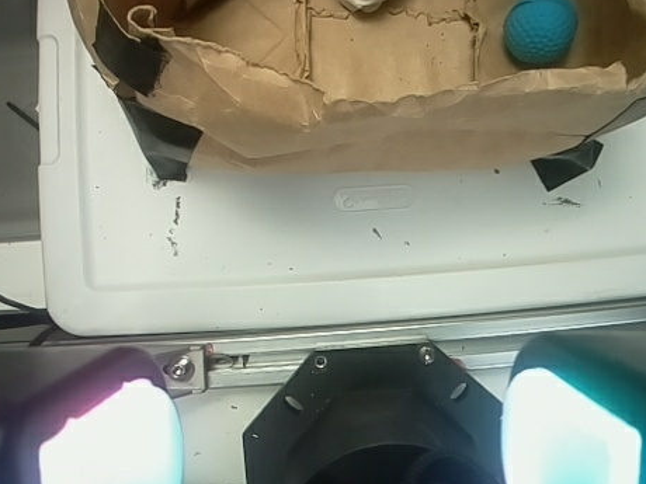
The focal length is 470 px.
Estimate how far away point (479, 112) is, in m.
0.160
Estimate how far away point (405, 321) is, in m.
0.268
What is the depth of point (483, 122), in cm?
17.0
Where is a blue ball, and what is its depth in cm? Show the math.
Pixel: (542, 21)
Edge pixels: (504, 29), (576, 29)
Span in pixels = 576 − 504 = 72 px
True span ≈ 3.9 cm
Depth = focal length × true span ÷ span in pixels = 470 × 3.9 ÷ 72 = 25.5 cm
